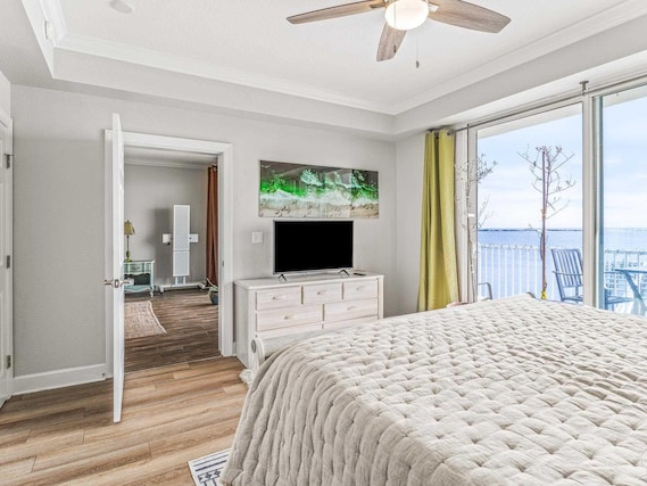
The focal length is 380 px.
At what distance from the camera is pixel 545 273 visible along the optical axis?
3.41m

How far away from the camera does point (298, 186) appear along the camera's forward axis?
4.24 metres

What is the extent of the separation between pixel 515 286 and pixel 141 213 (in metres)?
6.62

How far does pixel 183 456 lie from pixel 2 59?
2.80 metres

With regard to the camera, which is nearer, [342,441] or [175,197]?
[342,441]

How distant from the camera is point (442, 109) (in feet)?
12.7

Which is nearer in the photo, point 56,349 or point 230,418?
point 230,418

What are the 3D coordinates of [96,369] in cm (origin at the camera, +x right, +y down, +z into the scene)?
(-193, 108, 328)

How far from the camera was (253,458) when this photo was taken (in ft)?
4.88

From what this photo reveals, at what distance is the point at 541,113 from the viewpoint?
339cm

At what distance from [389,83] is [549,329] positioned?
2.90m

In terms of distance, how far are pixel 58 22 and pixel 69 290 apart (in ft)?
6.61

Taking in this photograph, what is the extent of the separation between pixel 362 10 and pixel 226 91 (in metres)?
1.89

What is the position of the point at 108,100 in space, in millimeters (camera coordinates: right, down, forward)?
(-1854, -1228, 3324)

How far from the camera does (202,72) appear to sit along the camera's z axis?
3.36m

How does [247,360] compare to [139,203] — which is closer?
[247,360]

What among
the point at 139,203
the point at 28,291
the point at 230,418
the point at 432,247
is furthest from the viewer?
the point at 139,203

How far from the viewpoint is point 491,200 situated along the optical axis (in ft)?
12.9

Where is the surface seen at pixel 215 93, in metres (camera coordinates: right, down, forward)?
(-0.99, -1.36, 3.50)

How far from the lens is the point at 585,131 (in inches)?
118

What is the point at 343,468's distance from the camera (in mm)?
1005

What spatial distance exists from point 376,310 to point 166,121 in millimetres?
2845

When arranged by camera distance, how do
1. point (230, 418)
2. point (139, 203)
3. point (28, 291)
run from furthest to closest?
point (139, 203)
point (28, 291)
point (230, 418)
